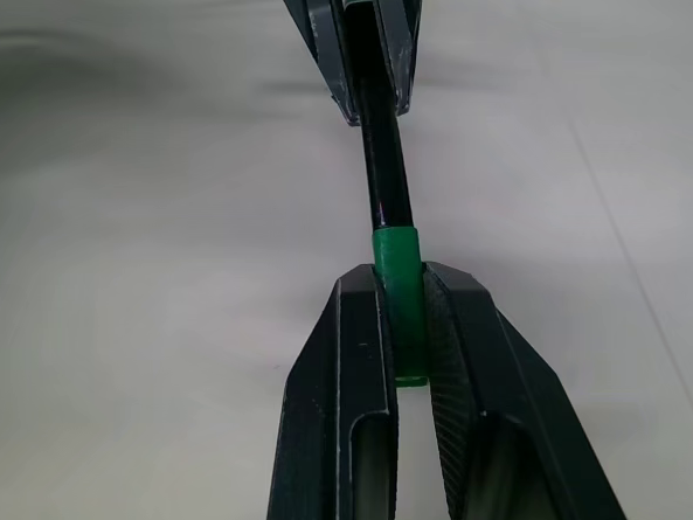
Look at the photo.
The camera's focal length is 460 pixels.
point x=406, y=356 camera range:
0.09 m
point x=450, y=279 camera range:
0.08 m
the cap at pixel x=397, y=267 camera range:
0.10 m
point x=667, y=348 camera range:
0.25 m
